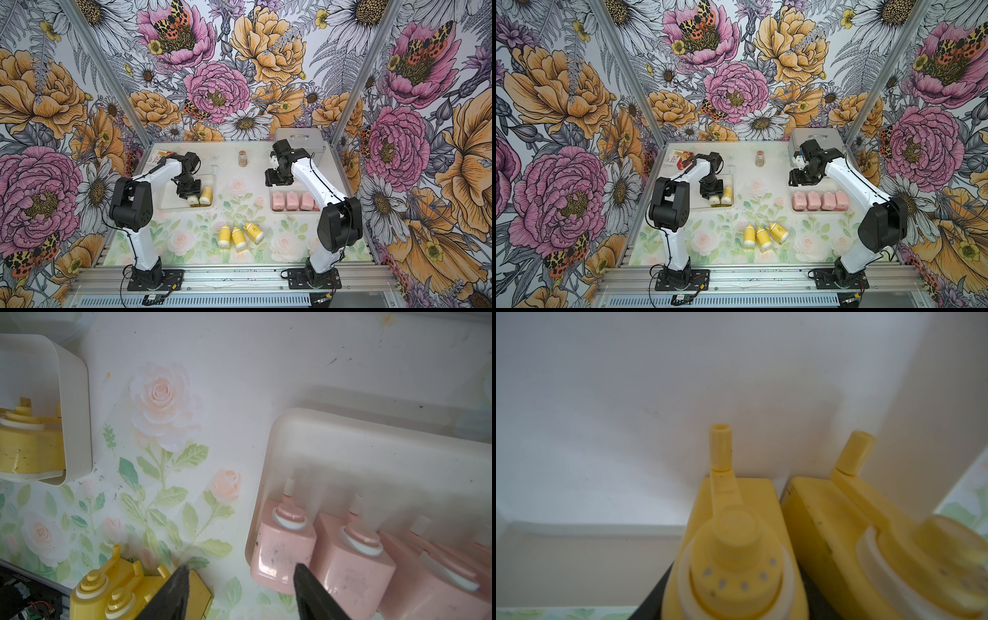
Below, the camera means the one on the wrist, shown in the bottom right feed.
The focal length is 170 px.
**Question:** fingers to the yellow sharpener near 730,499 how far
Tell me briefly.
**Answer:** From the fingertips, the distance to the yellow sharpener near 730,499 comes to 1.6in.

